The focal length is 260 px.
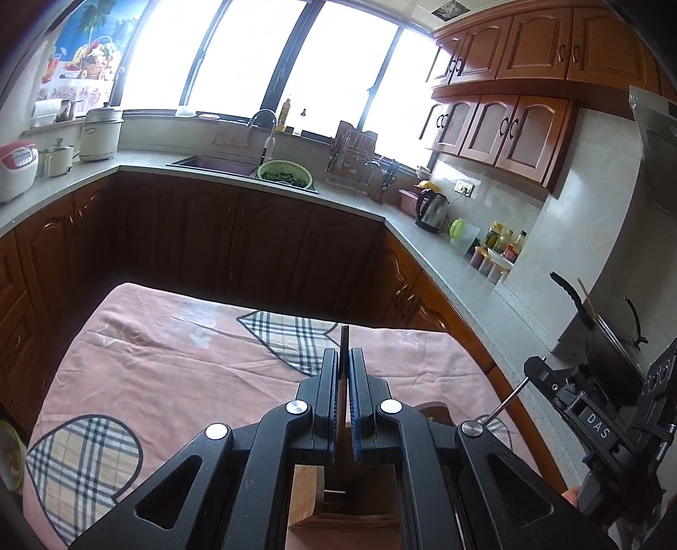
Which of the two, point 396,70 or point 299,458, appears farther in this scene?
point 396,70

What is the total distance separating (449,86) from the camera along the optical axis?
1.10 m

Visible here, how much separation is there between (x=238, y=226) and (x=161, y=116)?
1139mm

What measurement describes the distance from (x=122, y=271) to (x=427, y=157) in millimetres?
2276

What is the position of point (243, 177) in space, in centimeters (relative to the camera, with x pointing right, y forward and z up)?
(-46.8, 109.4, 52.8)

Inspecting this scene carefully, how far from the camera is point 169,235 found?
1.08 meters

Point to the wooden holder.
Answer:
[345,499]

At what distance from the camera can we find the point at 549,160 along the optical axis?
64.2 centimetres

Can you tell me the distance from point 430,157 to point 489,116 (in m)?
0.90

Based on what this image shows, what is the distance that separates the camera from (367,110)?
1.55 metres

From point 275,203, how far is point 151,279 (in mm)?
840

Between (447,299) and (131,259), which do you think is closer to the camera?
(447,299)

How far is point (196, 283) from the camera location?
1.27m

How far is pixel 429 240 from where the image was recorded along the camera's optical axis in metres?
1.19

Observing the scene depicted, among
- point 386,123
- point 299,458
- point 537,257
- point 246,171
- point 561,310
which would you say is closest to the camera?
point 299,458

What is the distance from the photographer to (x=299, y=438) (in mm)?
72

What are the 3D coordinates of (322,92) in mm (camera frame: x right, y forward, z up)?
(-141, 1447, 1378)

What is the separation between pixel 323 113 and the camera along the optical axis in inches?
60.37
